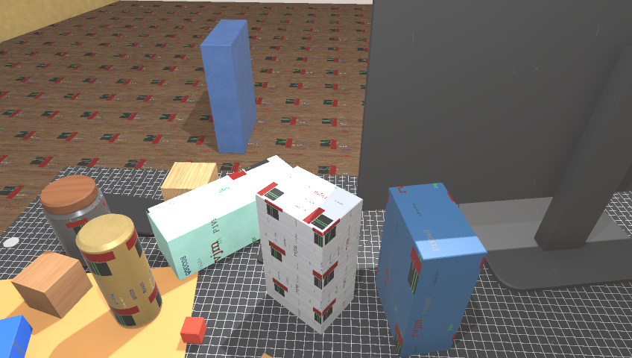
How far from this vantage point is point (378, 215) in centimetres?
61.1

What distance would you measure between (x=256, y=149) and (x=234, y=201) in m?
1.613

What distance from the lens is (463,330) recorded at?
45.9 centimetres

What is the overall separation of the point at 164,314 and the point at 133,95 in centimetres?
246.4

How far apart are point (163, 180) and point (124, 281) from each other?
11.64 inches

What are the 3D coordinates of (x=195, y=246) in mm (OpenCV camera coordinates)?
(-150, 84, 499)

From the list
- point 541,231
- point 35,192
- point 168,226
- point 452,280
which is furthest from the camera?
point 35,192

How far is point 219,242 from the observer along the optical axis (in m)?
0.522

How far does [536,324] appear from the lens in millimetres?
466

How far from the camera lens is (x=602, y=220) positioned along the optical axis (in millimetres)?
589

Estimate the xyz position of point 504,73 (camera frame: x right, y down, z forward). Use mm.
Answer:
(189, -106, 402)

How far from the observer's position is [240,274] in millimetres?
522

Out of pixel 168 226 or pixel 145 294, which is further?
pixel 168 226

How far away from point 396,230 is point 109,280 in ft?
0.961

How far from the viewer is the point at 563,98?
42.7cm

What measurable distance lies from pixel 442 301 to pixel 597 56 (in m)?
0.289

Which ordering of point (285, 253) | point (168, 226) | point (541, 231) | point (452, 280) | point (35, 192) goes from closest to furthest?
point (452, 280)
point (285, 253)
point (168, 226)
point (541, 231)
point (35, 192)

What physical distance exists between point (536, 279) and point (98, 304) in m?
0.541

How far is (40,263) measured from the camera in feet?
1.544

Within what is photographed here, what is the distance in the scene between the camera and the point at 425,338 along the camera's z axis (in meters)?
0.417

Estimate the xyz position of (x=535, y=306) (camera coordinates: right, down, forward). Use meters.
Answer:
(0.265, 0.154, 0.484)

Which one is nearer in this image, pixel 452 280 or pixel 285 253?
pixel 452 280

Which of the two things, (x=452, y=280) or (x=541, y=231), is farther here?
(x=541, y=231)
